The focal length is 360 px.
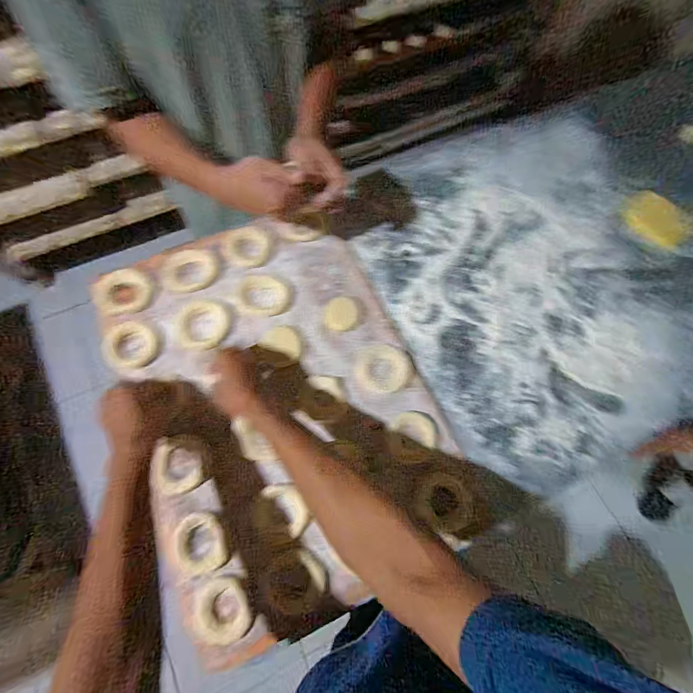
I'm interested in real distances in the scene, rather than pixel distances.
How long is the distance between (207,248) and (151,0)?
30.6 cm

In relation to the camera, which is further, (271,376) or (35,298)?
(35,298)

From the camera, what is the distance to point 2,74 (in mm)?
970

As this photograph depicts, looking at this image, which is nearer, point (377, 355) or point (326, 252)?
point (377, 355)

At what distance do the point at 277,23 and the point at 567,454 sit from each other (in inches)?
29.23

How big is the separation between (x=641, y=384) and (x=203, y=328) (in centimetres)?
69.9

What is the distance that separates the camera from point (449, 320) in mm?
598

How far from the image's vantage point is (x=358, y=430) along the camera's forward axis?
1.728ft

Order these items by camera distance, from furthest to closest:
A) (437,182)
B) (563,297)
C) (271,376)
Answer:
(437,182) → (563,297) → (271,376)

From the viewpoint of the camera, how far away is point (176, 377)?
0.520 meters

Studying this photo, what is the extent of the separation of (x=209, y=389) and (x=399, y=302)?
0.329 meters

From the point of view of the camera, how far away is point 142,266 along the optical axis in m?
0.580

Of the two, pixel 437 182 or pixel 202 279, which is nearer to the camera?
pixel 202 279

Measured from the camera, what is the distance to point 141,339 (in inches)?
21.62

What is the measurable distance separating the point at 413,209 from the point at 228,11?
0.384 meters

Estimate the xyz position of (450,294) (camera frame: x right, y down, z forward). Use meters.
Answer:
(0.176, -0.088, 0.610)

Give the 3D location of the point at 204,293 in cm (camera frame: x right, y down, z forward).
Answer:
(-23.2, -8.6, 58.4)

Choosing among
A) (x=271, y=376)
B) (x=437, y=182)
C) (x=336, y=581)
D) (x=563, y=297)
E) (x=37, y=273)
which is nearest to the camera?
(x=336, y=581)

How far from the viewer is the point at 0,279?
1.235 meters

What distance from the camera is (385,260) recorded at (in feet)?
2.054

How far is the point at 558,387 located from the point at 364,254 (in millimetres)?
381

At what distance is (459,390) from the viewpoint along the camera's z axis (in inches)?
22.20

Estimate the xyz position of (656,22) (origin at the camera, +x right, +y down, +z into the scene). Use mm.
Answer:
(505, -528, 586)
